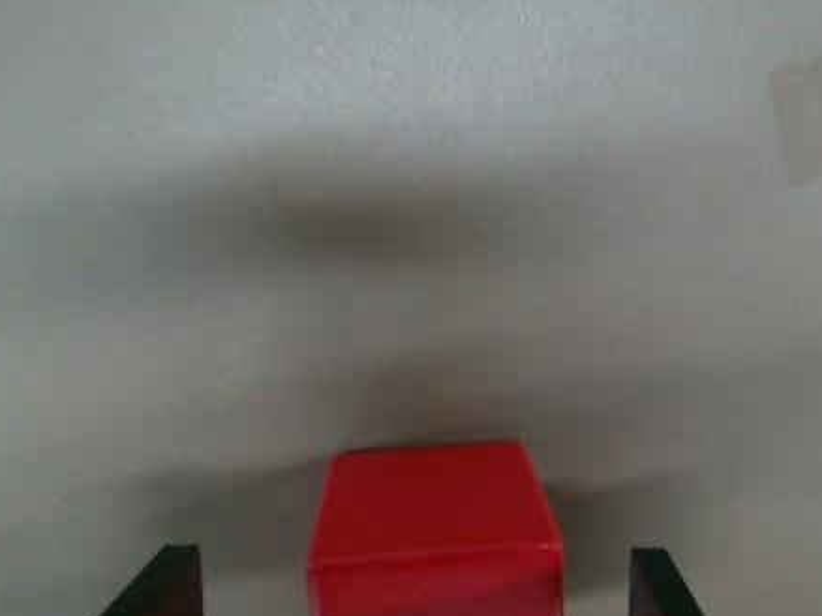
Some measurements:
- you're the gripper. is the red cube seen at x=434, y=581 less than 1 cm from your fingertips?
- No
